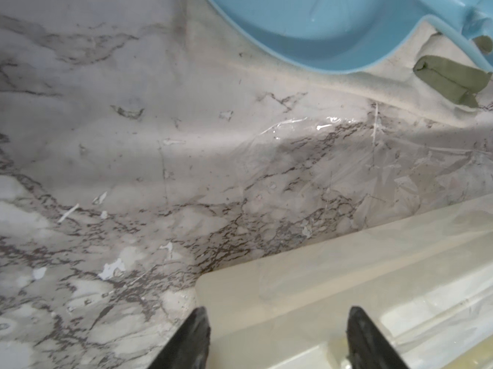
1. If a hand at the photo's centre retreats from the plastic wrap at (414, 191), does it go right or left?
Left
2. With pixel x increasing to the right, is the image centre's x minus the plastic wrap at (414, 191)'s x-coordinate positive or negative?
Negative
